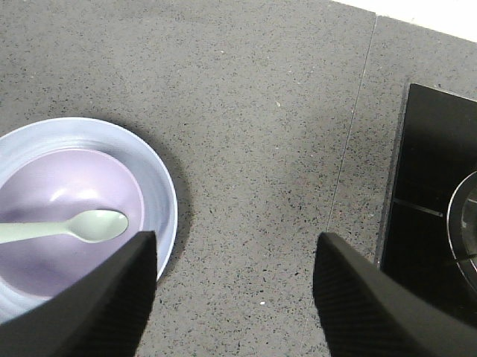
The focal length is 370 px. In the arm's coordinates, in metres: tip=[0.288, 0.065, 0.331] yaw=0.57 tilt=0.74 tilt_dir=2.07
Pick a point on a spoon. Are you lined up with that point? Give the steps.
Spoon: pixel (95, 226)
Where the gripper would land, going straight down: (215, 293)
Error right in the image ≈ -0.119 m
Error up in the image ≈ 0.059 m
Image right, in the arm's axes = (cos(yaw), sin(yaw)) = (cos(0.57), sin(0.57)) = (0.842, 0.540)
Image up, in the arm's axes = (-sin(yaw), cos(yaw)) = (-0.540, 0.842)
Move = error right × image right + error up × image up = -0.119 × (0.842, 0.540) + 0.059 × (-0.540, 0.842) = (-0.132, -0.015) m
Target = tip + move = (0.288, 0.065) + (-0.132, -0.015) = (0.156, 0.050) m
Distance to move = √((-0.132)² + (-0.015)²) = 0.133 m
Lined up (within 0.02 m)? 0.133 ≥ 0.02, so no
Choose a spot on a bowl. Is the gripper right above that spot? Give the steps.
Bowl: pixel (42, 139)
Where the gripper would land, going straight down: (215, 293)
Error right in the image ≈ -0.190 m
Error up in the image ≈ 0.152 m
Image right, in the arm's axes = (cos(yaw), sin(yaw)) = (cos(0.57), sin(0.57)) = (0.842, 0.540)
Image up, in the arm's axes = (-sin(yaw), cos(yaw)) = (-0.540, 0.842)
Move = error right × image right + error up × image up = -0.190 × (0.842, 0.540) + 0.152 × (-0.540, 0.842) = (-0.242, 0.025) m
Target = tip + move = (0.288, 0.065) + (-0.242, 0.025) = (0.046, 0.090) m
Distance to move = √((-0.242)² + 0.025²) = 0.243 m
Lined up (within 0.02 m)? 0.243 ≥ 0.02, so no
